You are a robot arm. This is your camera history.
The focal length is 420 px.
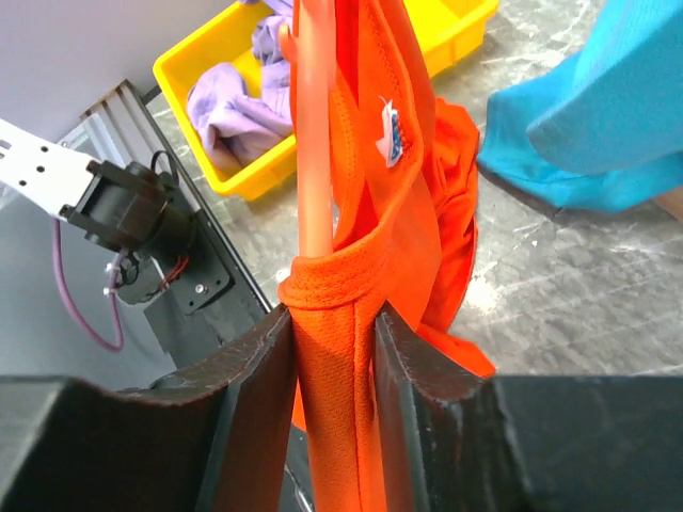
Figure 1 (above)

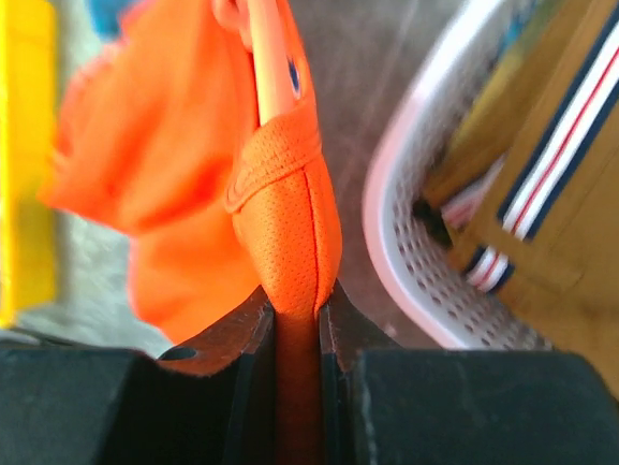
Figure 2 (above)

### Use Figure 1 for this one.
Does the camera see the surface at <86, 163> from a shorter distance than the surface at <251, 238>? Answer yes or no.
yes

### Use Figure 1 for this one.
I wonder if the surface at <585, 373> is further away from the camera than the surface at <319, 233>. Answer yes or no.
yes

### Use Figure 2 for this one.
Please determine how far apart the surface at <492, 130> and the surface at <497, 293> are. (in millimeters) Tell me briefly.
Straight line: 81 millimetres.

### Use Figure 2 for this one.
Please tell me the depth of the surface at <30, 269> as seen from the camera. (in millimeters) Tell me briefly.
Approximately 476 millimetres.

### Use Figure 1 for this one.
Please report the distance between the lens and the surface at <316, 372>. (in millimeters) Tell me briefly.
It's 124 millimetres away.

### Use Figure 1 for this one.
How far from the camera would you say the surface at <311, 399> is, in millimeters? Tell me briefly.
About 127 millimetres from the camera.

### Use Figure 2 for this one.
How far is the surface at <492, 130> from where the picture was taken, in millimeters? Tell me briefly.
Maybe 207 millimetres.

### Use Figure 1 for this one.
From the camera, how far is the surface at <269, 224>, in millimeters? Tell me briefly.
The surface at <269, 224> sits about 502 millimetres away.

